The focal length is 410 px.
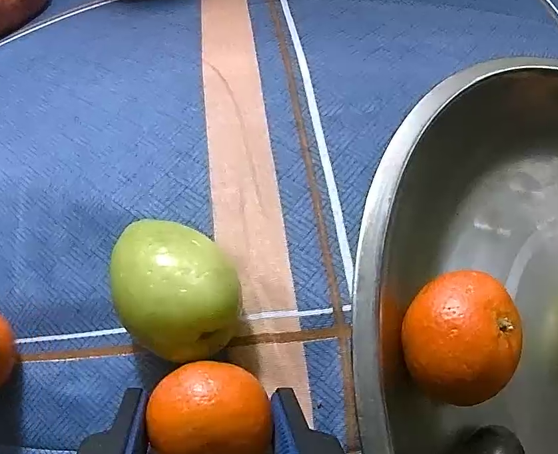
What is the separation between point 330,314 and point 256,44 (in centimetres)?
13.5

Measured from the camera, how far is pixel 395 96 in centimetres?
17.1

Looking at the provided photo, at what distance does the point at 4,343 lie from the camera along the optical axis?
0.12 m

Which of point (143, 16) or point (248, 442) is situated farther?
point (143, 16)

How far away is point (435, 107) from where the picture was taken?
0.13m

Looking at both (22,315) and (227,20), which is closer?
(22,315)

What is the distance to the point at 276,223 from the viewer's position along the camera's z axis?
0.486 feet

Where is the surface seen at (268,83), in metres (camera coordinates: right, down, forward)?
(-0.003, -0.064, 0.176)

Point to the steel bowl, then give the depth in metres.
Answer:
(533, 210), 0.148 metres

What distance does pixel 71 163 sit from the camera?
16.9cm

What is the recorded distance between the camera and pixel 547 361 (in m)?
0.12

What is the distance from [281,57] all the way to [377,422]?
159 millimetres

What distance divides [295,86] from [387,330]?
114 mm

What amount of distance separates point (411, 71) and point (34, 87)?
20.2cm

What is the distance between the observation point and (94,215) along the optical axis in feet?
0.51

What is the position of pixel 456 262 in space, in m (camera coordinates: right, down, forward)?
(0.065, 0.011, 0.140)

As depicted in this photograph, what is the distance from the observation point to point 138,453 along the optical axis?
83 mm

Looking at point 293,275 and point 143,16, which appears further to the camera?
point 143,16
